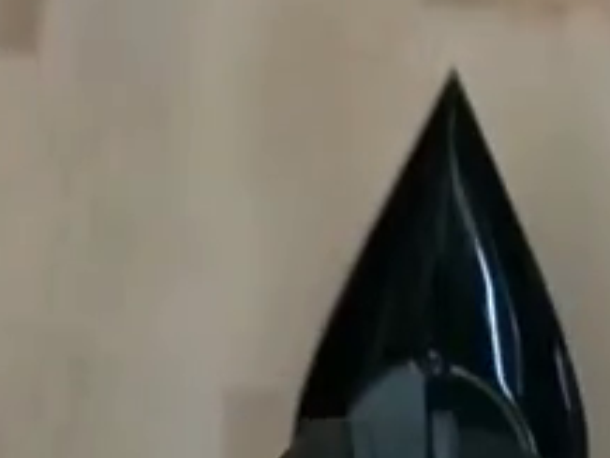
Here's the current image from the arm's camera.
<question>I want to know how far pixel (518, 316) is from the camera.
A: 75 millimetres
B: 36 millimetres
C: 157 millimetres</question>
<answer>C</answer>
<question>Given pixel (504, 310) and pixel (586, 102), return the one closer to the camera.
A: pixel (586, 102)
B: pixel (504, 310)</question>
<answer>B</answer>
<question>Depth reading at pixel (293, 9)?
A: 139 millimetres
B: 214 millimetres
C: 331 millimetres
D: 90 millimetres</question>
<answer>B</answer>
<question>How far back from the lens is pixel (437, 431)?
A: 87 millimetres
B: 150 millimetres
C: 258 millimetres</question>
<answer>B</answer>
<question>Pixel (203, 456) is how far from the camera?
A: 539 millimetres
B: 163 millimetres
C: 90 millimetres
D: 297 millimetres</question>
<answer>B</answer>
